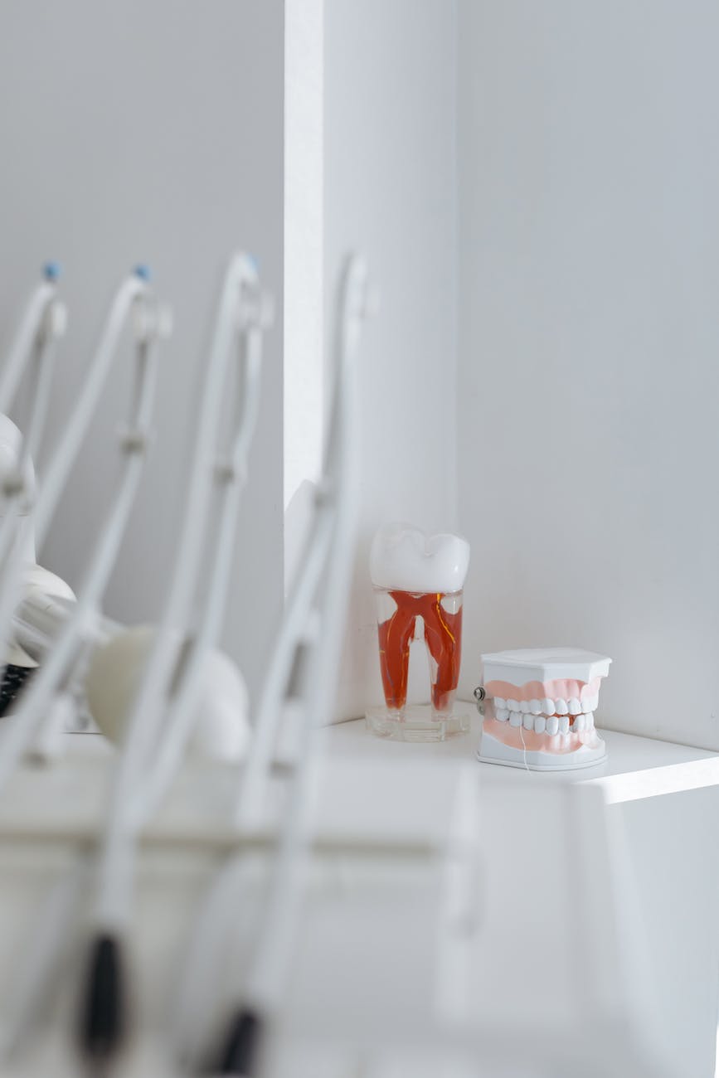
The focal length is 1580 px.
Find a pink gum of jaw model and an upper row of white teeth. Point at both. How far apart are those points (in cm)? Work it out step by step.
Pink gum of jaw model: at (541, 693), depth ≈ 88.1 cm
Upper row of white teeth: at (549, 705), depth ≈ 87.8 cm
Offset in the image plane ≈ 0.7 cm
Depth offset = 88.1 - 87.8 = 0.3 cm
Distance = √(offset in the image plane² + depth offset²) = √(0.7² + 0.3²) = 0.8 cm
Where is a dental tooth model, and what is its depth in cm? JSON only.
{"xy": [418, 617], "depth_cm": 95.8}
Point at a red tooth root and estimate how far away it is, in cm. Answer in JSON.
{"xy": [434, 640], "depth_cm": 95.3}
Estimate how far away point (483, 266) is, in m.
1.057
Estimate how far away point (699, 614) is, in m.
0.920
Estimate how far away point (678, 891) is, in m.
0.897
